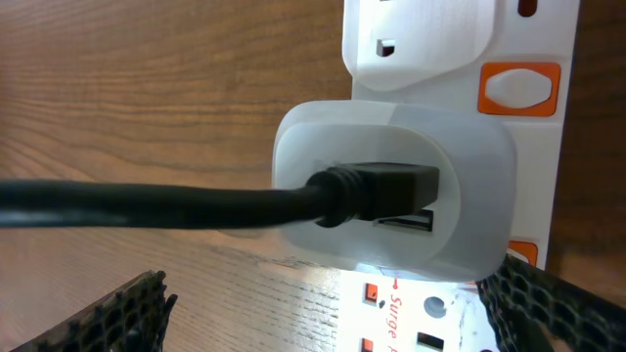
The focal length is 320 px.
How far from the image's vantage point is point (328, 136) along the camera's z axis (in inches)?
3.41

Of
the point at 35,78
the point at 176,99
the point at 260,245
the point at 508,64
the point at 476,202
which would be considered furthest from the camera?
the point at 35,78

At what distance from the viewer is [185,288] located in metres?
0.21

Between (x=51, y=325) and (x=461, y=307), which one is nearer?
(x=461, y=307)

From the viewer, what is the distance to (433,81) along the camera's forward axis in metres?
0.10

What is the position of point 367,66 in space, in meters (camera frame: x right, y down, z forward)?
(0.020, -0.037, 0.109)

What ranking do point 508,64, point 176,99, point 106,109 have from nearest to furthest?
point 508,64 < point 176,99 < point 106,109

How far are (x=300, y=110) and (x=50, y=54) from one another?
309 millimetres

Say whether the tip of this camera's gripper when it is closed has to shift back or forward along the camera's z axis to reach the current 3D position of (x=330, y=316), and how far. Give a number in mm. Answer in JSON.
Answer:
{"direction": "forward", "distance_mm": 64}

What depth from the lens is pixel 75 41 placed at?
260 millimetres

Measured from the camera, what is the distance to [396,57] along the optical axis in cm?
10.4

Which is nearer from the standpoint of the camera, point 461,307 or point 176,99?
point 461,307

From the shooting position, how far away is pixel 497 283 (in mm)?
86

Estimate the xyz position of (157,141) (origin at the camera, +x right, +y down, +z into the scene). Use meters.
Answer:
(-0.104, -0.023, 0.216)

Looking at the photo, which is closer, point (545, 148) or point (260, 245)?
point (545, 148)

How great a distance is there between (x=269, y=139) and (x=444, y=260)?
0.12 m

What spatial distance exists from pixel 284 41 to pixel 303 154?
9.4cm

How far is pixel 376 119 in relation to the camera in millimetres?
80

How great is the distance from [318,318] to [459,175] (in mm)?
121

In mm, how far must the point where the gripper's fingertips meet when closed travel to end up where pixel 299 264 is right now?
73

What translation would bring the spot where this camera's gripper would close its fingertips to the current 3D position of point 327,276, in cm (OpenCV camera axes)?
(0.9, 1.6, 6.3)

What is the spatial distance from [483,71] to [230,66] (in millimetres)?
133

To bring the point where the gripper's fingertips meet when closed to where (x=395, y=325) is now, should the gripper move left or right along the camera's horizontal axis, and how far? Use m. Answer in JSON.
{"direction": "right", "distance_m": 0.031}

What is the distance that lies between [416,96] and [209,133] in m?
0.13

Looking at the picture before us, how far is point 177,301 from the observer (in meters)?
0.22

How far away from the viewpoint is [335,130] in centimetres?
8.5

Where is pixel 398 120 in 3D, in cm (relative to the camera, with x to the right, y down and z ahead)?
(2.2, -1.3, 7.8)
